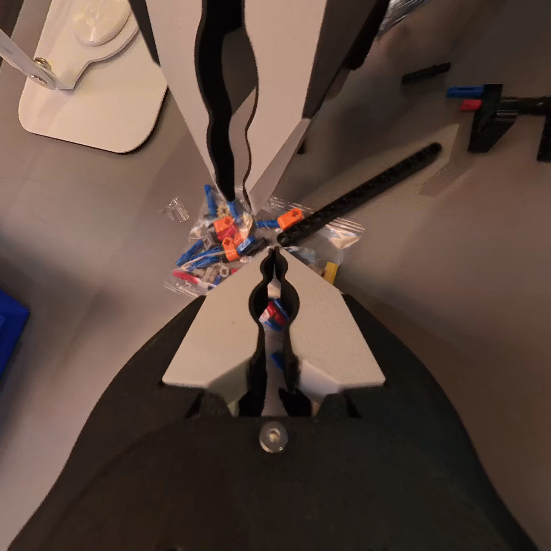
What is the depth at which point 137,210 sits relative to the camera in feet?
0.61

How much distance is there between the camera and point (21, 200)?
22.1 centimetres

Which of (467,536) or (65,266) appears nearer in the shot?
(467,536)

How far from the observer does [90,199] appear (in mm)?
199

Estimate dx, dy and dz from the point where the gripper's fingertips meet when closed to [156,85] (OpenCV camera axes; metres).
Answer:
(-0.096, -0.138, 0.035)

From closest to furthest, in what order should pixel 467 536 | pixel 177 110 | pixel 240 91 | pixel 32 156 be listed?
1. pixel 467 536
2. pixel 240 91
3. pixel 177 110
4. pixel 32 156

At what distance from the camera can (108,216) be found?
193 millimetres

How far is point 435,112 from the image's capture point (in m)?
0.14

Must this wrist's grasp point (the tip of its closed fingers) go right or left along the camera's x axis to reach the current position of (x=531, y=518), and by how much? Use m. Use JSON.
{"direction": "right", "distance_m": 0.122}

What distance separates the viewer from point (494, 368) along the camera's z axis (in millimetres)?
119

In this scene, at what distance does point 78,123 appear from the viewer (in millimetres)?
205

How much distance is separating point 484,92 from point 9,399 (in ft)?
1.35

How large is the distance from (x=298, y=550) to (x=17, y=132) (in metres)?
0.38

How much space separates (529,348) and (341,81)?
155mm

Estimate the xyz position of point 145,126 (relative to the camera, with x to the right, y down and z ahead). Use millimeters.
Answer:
(-105, -120, 186)

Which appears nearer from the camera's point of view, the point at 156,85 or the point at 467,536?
the point at 467,536

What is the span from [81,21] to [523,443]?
0.43 metres

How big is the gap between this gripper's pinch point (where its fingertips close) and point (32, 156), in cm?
26.4

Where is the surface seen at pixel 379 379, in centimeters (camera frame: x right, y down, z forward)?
(2.9, 2.9, 6.4)

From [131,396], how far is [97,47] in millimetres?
292

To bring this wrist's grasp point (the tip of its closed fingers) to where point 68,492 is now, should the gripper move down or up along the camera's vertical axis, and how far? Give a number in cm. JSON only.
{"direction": "down", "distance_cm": 5.7}

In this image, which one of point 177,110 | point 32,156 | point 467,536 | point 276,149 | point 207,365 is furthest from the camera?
point 32,156

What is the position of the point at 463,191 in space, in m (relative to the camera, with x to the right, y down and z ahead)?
(0.105, -0.047, 0.129)

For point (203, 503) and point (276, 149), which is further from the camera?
point (276, 149)

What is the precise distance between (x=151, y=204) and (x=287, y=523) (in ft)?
0.66

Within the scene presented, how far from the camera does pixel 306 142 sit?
154 mm

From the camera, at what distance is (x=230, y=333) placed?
78mm
